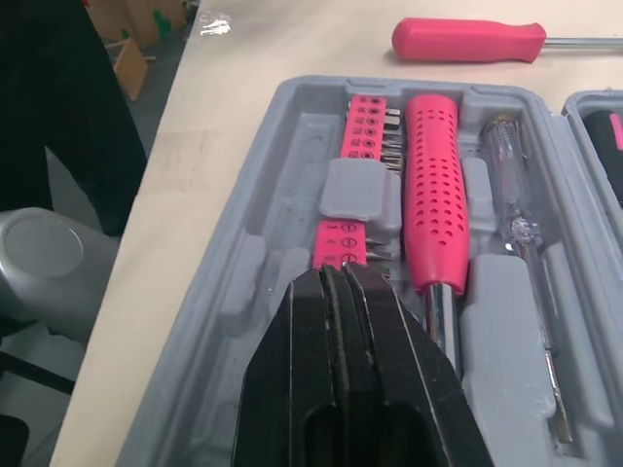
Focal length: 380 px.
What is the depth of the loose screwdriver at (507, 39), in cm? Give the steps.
Physical size: about 2.0 cm
Opposite edges: (506, 60), (508, 26)
Size in pixels = sqrt((508 - 506)^2 + (60 - 26)^2) = 34 px
Depth = focal length * physical size / size in pixels = 380 * 2.0 / 34 = 22.4 cm
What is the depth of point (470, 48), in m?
0.232
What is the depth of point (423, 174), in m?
0.146
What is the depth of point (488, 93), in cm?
17.3
